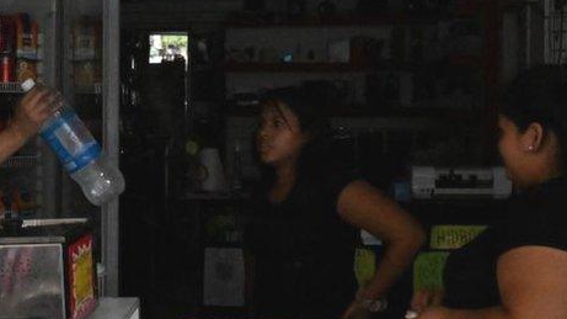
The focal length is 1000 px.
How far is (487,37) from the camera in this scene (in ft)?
24.8

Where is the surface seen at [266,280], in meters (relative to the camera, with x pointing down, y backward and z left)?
(0.41, -3.36, 0.06)

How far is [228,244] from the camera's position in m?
6.83

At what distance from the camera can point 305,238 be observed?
3.25 m

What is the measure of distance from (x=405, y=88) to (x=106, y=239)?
4.92 m

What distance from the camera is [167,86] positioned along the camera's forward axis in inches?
383

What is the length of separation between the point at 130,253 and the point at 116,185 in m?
3.22

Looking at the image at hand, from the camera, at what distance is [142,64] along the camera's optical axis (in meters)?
9.70

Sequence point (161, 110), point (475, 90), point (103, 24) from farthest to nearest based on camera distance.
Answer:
point (161, 110)
point (475, 90)
point (103, 24)

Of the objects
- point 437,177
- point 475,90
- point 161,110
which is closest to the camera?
point 437,177

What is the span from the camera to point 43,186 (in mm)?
5251

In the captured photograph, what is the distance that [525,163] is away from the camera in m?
2.17

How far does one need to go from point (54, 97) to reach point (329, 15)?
6.60 m

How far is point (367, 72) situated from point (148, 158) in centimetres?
221

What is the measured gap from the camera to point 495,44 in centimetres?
751

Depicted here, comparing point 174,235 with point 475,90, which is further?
point 174,235

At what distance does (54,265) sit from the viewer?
8.56ft

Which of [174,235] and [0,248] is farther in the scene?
[174,235]

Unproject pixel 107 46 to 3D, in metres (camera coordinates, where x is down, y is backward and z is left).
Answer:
(-0.51, -4.55, 0.80)

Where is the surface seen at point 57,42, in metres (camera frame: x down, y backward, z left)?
(-0.60, -5.11, 1.16)

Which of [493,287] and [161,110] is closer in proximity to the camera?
[493,287]

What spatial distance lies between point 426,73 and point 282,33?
1498mm

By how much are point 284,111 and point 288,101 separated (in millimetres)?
37
